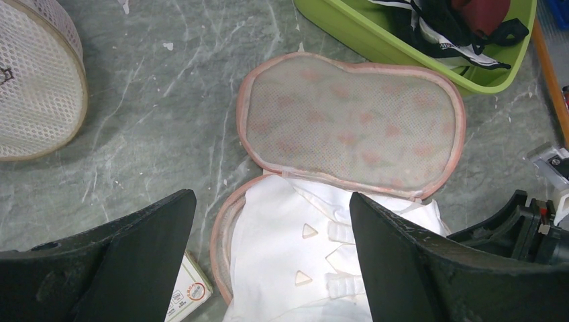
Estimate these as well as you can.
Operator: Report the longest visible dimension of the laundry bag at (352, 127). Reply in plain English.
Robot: I'd put the laundry bag at (352, 127) at 0.314 metres.
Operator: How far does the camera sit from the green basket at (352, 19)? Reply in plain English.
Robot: Close to 0.357 metres.
